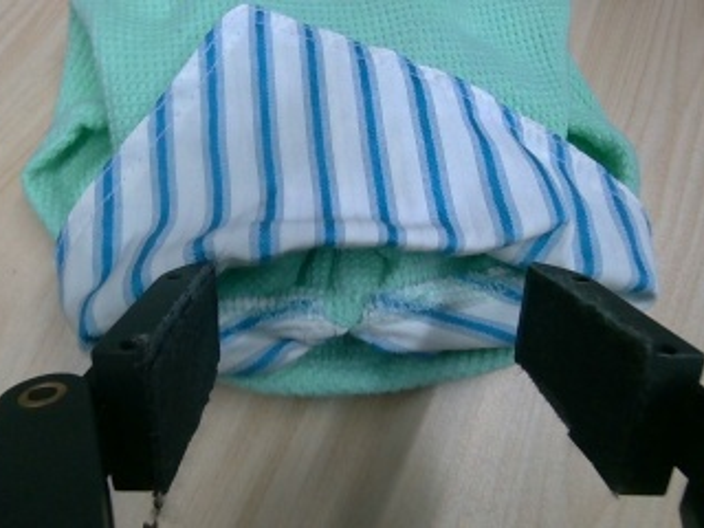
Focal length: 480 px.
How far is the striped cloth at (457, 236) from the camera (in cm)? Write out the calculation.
Actual span ≈ 13.1 cm
Endpoints: (110, 163), (655, 279)
Apparent span = sqrt((655 - 110)^2 + (279 - 163)^2) = 557 px
Depth = focal length * actual span / apparent span = 480 * 13.1 / 557 = 11.3 cm
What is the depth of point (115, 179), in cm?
10.8
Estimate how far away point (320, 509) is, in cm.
12.4
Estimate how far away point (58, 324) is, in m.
0.13
